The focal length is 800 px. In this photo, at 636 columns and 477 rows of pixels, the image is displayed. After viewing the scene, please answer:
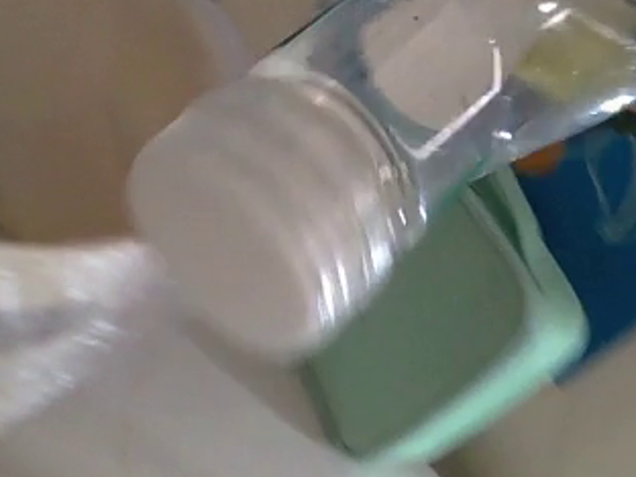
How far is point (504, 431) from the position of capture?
78.9cm

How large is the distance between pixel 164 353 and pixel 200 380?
0.037m

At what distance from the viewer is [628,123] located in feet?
0.808

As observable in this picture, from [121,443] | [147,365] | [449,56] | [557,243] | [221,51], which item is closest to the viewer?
[449,56]

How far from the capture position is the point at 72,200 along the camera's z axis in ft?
1.298

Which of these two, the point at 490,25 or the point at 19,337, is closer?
the point at 490,25

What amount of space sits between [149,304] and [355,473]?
1.526 ft

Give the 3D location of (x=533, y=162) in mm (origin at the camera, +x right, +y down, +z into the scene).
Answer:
(188, -66, 731)

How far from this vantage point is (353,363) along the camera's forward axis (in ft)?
2.260

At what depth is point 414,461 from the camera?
754mm

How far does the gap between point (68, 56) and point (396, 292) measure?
0.365 m

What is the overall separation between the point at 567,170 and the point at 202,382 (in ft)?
1.192

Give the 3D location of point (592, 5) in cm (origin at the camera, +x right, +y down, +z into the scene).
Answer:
(4.7, -4.1, 14.6)

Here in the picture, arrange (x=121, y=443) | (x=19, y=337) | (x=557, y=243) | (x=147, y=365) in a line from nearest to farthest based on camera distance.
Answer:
(x=19, y=337) < (x=121, y=443) < (x=147, y=365) < (x=557, y=243)

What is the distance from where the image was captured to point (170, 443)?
1.903 ft

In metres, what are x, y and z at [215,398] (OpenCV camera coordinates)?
(-0.084, 0.130, 0.642)

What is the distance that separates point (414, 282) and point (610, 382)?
0.726 ft

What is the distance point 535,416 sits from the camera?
0.773 metres

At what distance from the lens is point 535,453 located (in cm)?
77.9

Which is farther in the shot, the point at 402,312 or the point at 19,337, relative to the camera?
the point at 402,312

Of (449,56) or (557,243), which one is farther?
(557,243)

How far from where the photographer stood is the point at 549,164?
0.725 m

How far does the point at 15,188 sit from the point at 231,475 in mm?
290
